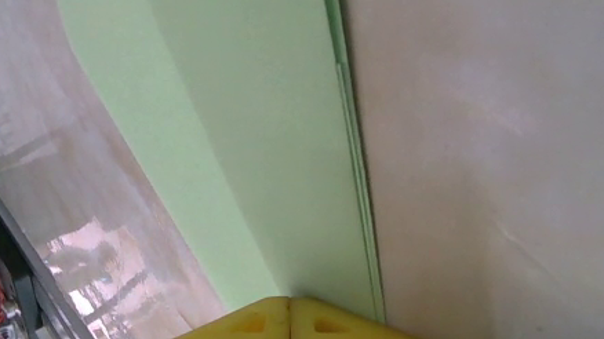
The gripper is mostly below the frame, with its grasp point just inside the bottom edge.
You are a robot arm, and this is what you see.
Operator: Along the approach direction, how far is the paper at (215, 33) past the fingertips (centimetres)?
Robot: 1.6 cm
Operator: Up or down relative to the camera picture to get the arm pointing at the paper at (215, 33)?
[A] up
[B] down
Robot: [A]
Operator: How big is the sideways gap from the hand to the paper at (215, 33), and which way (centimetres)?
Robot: left 1.2 cm
